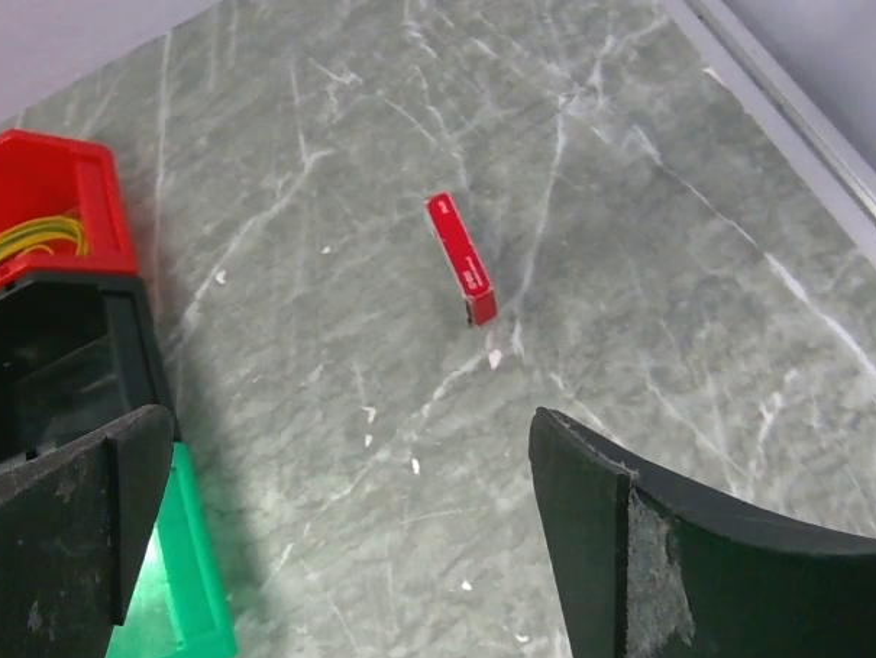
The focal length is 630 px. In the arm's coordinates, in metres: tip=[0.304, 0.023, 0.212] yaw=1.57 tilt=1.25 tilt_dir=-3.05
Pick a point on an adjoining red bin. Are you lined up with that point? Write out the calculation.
Adjoining red bin: at (35, 174)
Spot straight below the gripper: (470, 515)
Offset right in the image ~ -0.293 m
Offset up in the image ~ 0.241 m
Image right, in the arm's axes = (cos(yaw), sin(yaw)) = (cos(1.57), sin(1.57)) = (0.001, 1.000)
Image up, in the arm's axes = (-sin(yaw), cos(yaw)) = (-1.000, 0.001)
Move = offset right * image right + offset up * image up = -0.293 * (0.001, 1.000) + 0.241 * (-1.000, 0.001) = (-0.241, -0.293) m
Goal = tip + move = (0.304, 0.023) + (-0.241, -0.293) = (0.063, -0.270) m
Length of the move = sqrt((-0.241)**2 + (-0.293)**2) = 0.379 m
Lined up (within 0.02 m)? 0.379 >= 0.02, so no
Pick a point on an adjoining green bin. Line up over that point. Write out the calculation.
Adjoining green bin: at (151, 641)
Spot straight below the gripper: (470, 515)
Offset right in the image ~ -0.182 m
Offset up in the image ~ -0.065 m
Image right, in the arm's axes = (cos(yaw), sin(yaw)) = (cos(1.57), sin(1.57)) = (0.001, 1.000)
Image up, in the arm's axes = (-sin(yaw), cos(yaw)) = (-1.000, 0.001)
Move = offset right * image right + offset up * image up = -0.182 * (0.001, 1.000) + (-0.065) * (-1.000, 0.001) = (0.065, -0.182) m
Goal = tip + move = (0.304, 0.023) + (0.065, -0.182) = (0.369, -0.159) m
Length of the move = sqrt(0.065**2 + (-0.182)**2) = 0.193 m
Lined up before moving (within 0.02 m)? 0.193 >= 0.02, so no
